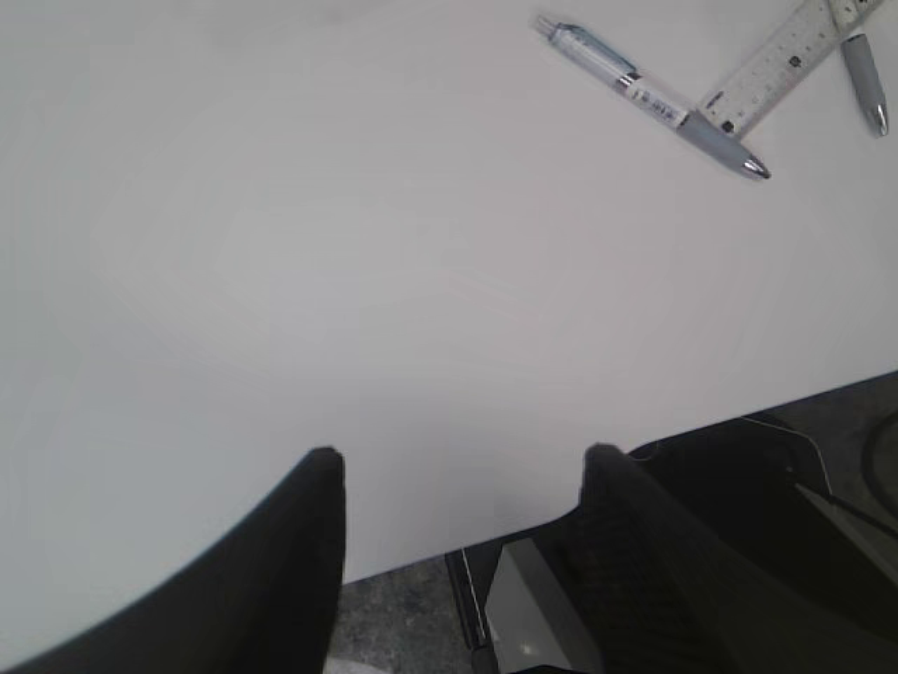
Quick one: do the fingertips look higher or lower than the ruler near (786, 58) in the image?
The fingertips are lower in the image.
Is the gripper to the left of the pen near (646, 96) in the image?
yep
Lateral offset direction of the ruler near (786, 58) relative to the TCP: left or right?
From what I can see, right.
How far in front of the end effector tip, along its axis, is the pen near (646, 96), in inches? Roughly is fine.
Approximately 11 in.
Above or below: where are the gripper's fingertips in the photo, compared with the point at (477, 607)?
The gripper's fingertips appear above the point at (477, 607) in the photo.
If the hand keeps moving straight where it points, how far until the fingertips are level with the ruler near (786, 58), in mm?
Something like 301 mm.
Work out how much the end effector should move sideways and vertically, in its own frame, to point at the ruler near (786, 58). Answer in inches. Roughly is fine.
You'd move 7 in right and 3 in up.
